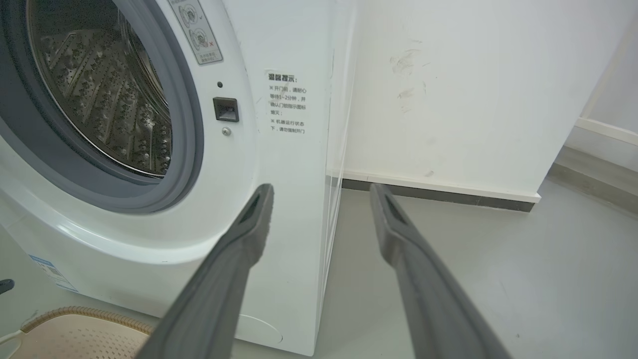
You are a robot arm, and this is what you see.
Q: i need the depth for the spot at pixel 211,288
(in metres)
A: Approx. 0.066m.
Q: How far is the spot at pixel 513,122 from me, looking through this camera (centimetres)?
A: Approx. 72.1cm.
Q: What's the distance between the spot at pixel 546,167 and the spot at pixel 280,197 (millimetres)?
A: Approx. 929mm.
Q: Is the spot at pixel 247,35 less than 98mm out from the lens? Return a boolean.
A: False
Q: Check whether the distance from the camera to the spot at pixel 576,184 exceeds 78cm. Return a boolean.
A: True
